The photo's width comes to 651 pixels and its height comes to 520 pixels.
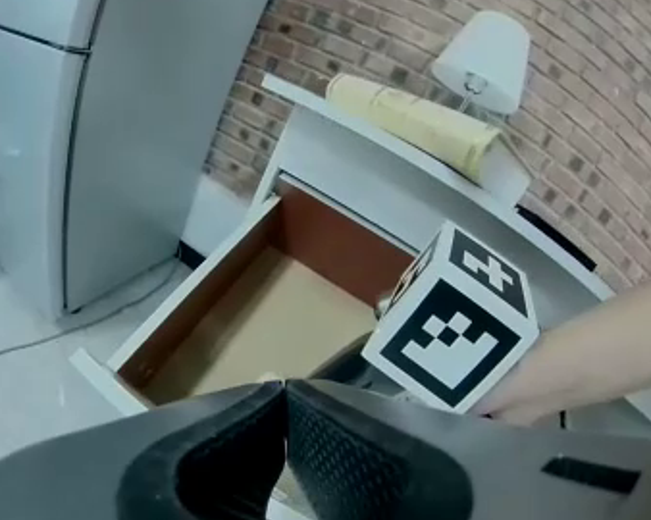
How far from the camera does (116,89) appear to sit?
0.408 m

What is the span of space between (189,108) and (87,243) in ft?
1.430

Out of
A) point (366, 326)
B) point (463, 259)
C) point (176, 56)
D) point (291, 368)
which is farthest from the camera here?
point (176, 56)

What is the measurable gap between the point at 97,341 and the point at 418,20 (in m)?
1.251

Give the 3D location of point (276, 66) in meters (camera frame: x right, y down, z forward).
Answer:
(-0.134, -0.594, 0.776)

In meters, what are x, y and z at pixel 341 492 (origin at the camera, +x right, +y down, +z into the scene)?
(0.007, 0.067, 0.073)

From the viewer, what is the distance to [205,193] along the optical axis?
951mm

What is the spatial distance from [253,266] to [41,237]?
479mm

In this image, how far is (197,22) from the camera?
48.4cm

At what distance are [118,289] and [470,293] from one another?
3.217 feet

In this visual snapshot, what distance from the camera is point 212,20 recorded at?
519mm

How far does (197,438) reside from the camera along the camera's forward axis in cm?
6.1

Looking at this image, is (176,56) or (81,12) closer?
(81,12)

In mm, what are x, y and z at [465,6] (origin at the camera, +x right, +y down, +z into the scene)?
(406, -670, 609)

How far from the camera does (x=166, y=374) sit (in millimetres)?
292

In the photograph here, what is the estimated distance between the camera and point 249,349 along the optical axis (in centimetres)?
34.7

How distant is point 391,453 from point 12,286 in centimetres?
101.8

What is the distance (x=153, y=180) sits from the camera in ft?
2.217

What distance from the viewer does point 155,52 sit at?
17.30 inches

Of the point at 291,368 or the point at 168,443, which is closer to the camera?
the point at 168,443

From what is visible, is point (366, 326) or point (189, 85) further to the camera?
point (189, 85)

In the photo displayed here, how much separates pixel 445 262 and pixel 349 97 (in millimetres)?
264

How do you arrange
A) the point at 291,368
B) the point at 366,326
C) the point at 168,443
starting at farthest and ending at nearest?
1. the point at 366,326
2. the point at 291,368
3. the point at 168,443
